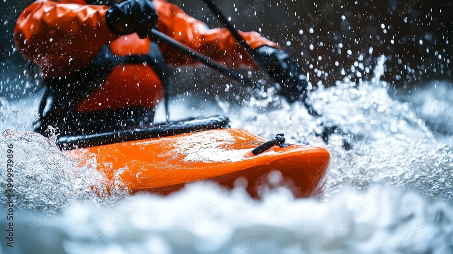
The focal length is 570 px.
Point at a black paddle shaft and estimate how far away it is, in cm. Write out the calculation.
Pixel: (197, 56)
Edge pixels: (150, 31), (252, 84)
Span in pixels = sqrt((252 - 150)^2 + (84 - 31)^2) = 115 px
True span: about 41.2 cm
Depth = focal length * true span / span in pixels = 570 * 41.2 / 115 = 204.2 cm
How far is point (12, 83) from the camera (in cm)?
286.6
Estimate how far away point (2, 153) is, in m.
1.78
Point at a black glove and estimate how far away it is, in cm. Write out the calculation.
Pixel: (283, 71)
Edge pixels: (262, 46), (304, 98)
Span in pixels = sqrt((304 - 262)^2 + (98 - 46)^2) = 67 px
True span: about 25.5 cm
Depth = focal length * true span / span in pixels = 570 * 25.5 / 67 = 216.9 cm
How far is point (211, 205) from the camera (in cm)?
154.5
